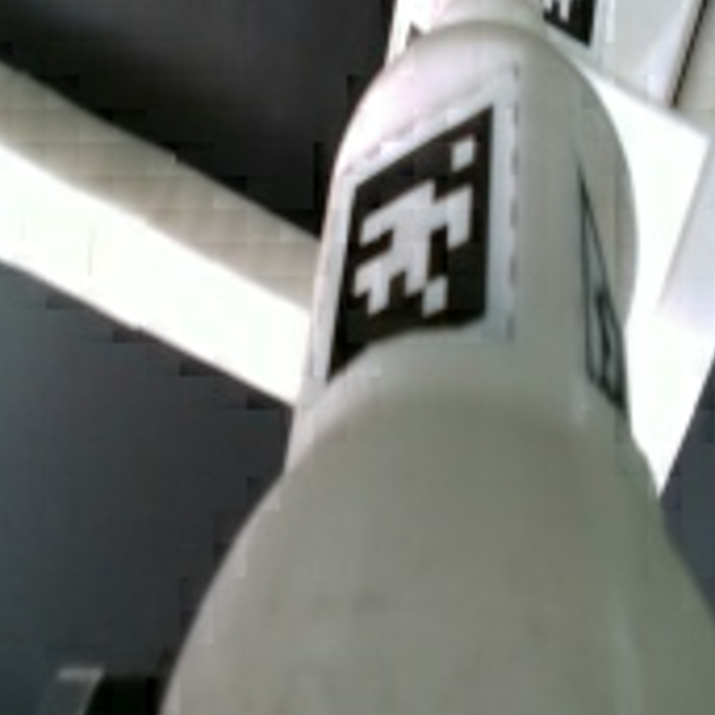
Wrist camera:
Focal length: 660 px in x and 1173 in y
**does the camera sit more than 0.5 meters from the point at <219, 319>
True or false?**
false

**Let me know the depth of the point at <48, 127>. In m, please.**
The point at <48, 127> sits about 0.208 meters away.

**how much further back is the point at <73, 646> compared to the point at <269, 298>
In m, please.**
The point at <73, 646> is 0.090 meters farther back.

